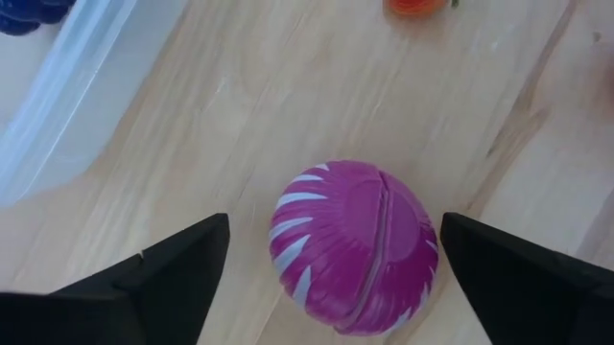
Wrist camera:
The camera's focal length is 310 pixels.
Could you check if the surface at <35, 264> is closer to the camera than 8 centimeters?
Answer: no
what's the real distance the surface at <361, 244> to the surface at <532, 314>
Round it. Tell me briefly.
Answer: ~4 centimeters
closest to cam between the surface at <120, 17> and the surface at <506, 106>? Tell me briefly.
Answer: Should be the surface at <120, 17>.
Looking at this photo, what's the depth of the surface at <532, 314>? Round it. Tell me briefly.
Answer: Close to 7 centimeters.
Assess if the surface at <361, 244> is at a larger distance from the camera than the surface at <151, 225>.
Answer: no
Depth reading at the surface at <495, 101>? Round it. Tell me briefly.
Answer: It's about 12 centimeters away.
Report the point-to-point distance between the surface at <35, 264> and the surface at <495, 101>. Round it. Tell me briefly.
Answer: I get 21 centimeters.
How far would I have to move to get from the surface at <120, 17> to the surface at <151, 225> in a straight line? Round it. Tell me briefly.
Answer: Around 8 centimeters, point to point.
